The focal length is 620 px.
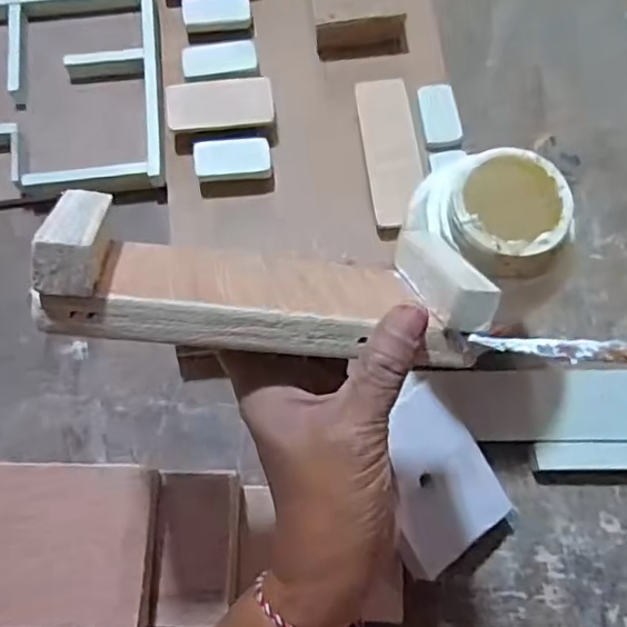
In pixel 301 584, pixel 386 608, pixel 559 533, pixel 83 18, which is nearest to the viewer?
pixel 301 584

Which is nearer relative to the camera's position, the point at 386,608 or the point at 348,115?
the point at 386,608

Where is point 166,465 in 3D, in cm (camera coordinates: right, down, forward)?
(-10.6, 10.9, 44.4)

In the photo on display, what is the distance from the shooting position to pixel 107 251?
23.6cm

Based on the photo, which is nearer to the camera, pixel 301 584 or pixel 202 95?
pixel 301 584

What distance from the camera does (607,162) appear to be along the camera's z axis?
1.751ft

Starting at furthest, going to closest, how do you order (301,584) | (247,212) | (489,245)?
(247,212) > (489,245) > (301,584)

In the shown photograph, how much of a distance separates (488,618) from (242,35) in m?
0.499

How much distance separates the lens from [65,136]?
532 mm

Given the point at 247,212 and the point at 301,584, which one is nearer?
the point at 301,584

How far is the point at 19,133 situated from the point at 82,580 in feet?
1.187

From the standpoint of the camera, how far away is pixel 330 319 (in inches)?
8.77

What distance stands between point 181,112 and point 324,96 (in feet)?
0.391

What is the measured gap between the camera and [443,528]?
38.9 cm

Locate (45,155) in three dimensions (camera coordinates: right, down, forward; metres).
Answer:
(-0.227, -0.134, 0.521)

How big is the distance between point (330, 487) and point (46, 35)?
19.92 inches

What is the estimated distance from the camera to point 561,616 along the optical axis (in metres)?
0.423

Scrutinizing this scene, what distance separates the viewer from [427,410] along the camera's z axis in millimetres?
410

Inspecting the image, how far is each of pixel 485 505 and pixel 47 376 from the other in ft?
1.077

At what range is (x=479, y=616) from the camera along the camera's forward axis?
0.420 metres

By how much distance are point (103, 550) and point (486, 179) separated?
31.4 cm

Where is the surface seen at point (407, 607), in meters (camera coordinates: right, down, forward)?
(0.064, 0.200, 0.422)

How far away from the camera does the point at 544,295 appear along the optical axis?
33.8 cm
